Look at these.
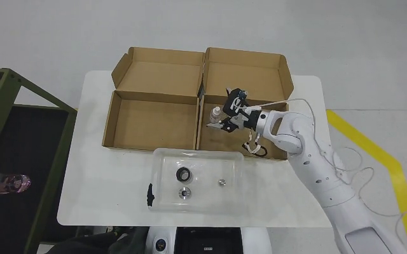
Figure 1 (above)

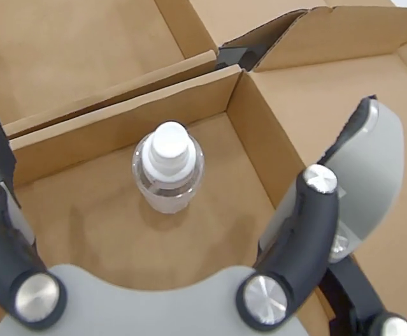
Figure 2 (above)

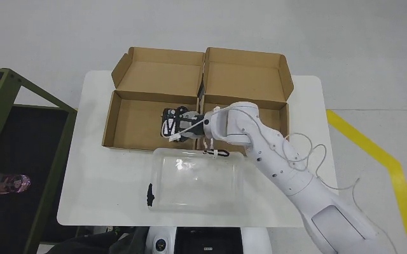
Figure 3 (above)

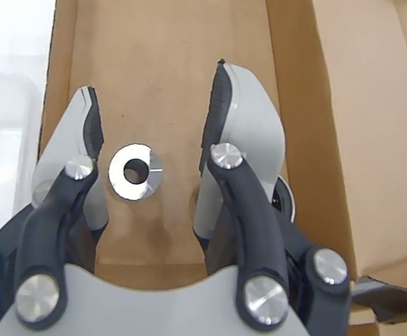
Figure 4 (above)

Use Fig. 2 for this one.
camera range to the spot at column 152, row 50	28.9 cm.
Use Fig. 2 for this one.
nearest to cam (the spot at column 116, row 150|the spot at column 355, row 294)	The spot at column 355, row 294.
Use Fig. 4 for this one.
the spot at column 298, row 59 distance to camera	27.3 cm.
